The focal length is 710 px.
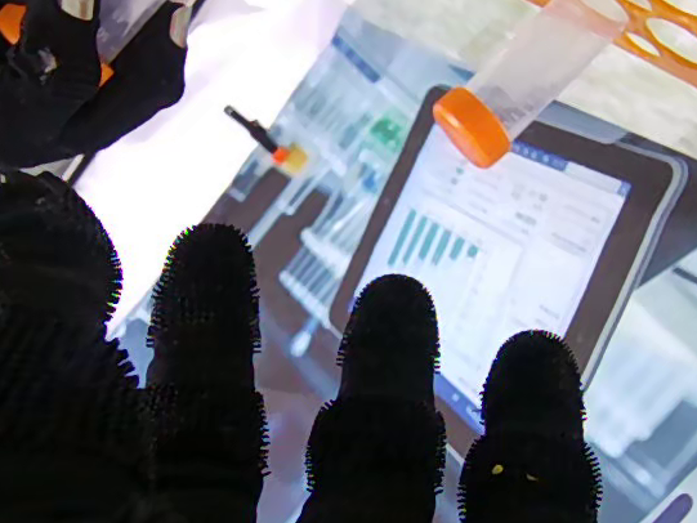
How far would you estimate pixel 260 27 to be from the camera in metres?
1.298

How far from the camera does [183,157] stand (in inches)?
49.93

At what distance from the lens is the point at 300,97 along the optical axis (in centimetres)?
113.4

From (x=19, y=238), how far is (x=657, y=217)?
73.4 cm

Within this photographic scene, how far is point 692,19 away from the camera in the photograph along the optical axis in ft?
0.822

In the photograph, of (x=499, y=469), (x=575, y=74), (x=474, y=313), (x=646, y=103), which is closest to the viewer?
(x=499, y=469)

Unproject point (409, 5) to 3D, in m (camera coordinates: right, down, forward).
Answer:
(0.065, -0.276, 0.789)

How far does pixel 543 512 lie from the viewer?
117mm

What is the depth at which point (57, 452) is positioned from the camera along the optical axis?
6.6 cm

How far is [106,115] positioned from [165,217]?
100.9 cm

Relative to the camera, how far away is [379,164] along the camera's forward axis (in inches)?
40.56

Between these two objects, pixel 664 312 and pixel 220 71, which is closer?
pixel 664 312

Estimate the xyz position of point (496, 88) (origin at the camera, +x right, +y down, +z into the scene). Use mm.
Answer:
(59, -68, 287)

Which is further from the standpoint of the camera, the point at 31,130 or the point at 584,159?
the point at 584,159

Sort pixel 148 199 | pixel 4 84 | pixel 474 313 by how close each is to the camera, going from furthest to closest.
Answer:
pixel 148 199 → pixel 474 313 → pixel 4 84

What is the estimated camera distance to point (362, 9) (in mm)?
981

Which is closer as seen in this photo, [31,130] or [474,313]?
[31,130]

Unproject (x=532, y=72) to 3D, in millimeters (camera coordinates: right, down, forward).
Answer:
(73, -75, 289)

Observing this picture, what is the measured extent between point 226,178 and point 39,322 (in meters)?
1.104

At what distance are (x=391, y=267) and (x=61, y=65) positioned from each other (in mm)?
741

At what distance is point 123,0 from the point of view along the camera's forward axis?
0.221 metres

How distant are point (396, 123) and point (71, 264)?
3.223ft

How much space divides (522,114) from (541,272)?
1.693 ft
